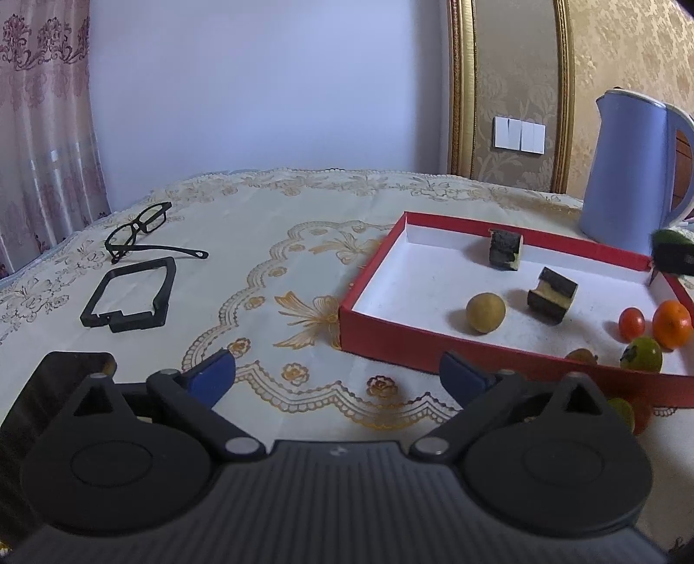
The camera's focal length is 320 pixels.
Measured from the camera, the brown round fruit at (486, 313) is 7.9 inches away.
Measured from the camera, the tray at (417, 347) is 7.0 inches away.
Measured from the camera, point (414, 206) is 17.8 inches away.
Measured from the camera, point (189, 241) is 14.7 inches away.
Measured from the camera, point (487, 111) is 29.3 inches away.
Measured from the camera, point (355, 298) is 8.4 inches away.
The camera is separated from point (312, 373) by 7.5 inches.
